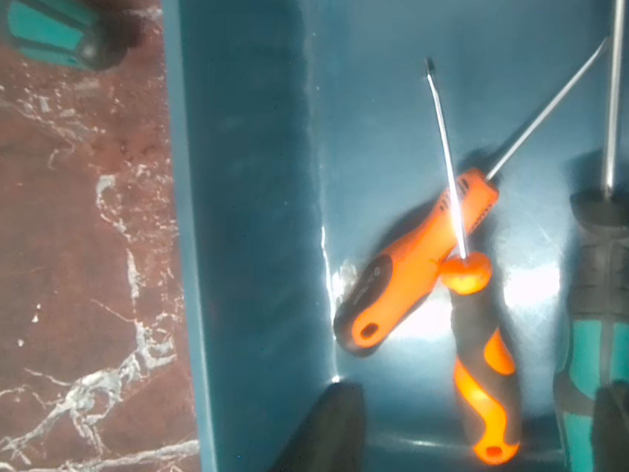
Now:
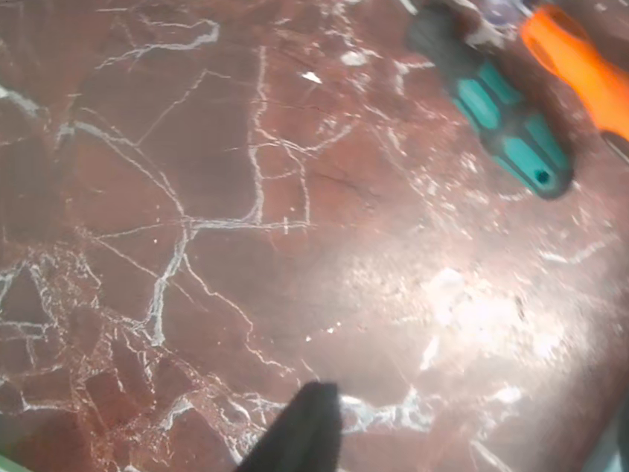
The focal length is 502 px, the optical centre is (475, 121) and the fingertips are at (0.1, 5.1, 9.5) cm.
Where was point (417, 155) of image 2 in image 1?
[15, 81]
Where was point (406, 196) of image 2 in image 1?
[28, 128]
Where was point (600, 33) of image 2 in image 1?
out of view
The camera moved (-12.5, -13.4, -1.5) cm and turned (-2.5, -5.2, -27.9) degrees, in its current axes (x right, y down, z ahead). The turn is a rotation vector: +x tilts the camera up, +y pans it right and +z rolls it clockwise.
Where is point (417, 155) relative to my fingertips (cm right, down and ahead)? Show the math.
Same point in image 1: (15, 81)
Lens distortion: small
Without the rotation = (15, 81) rotated by (2.5, 5.2, 27.9) degrees = (157, -125)
Parallax in y = -125 - 155 = -280 px
Pixels from centre = -125 - 121 = -246 px
Depth = (focal length * move down - pixels from centre * move ahead) / parallax = (502 * (-13.4) - (-246) * (-1.5)) / (-280) = (-6726.8 - 369) / (-280) = -7095.8 / (-280) = 25.3 cm
Right of the camera = (x - centre x) * depth / focal length = (417 - 475) * 25.3 / 502 = -2.9 cm
Down from the camera = (y - centre y) * depth / focal length = (155 - 121) * 25.3 / 502 = 1.7 cm
From the fingertips = (right, down, depth) - fingertips = (-2.9, 1.7, 25.3) - (0.1, 5.1, 9.5) = (-3.0, -3.4, 15.8) cm
Is that point where the fingertips would close? no
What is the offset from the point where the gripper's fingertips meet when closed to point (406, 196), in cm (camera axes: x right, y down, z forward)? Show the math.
Same point in image 1: (28, 128)
Lens distortion: small
Without the rotation = (28, 128) rotated by (2.5, 5.2, 27.9) degrees = (148, -80)
Parallax in y = -80 - 196 = -276 px
Pixels from centre = -80 - 121 = -201 px
Depth = (focal length * move down - pixels from centre * move ahead) / parallax = (502 * (-13.4) - (-201) * (-1.5)) / (-276) = (-6726.8 - 301.5) / (-276) = -7028.3 / (-276) = 25.5 cm
Right of the camera ~ -3.5 cm
Down from the camera ~ 3.5 cm
From the fingertips = (right, down, depth) - fingertips = (-3.5, 3.5, 25.5) - (0.1, 5.1, 9.5) = (-3.6, -1.6, 16.0) cm
Is that point where the fingertips would close? no
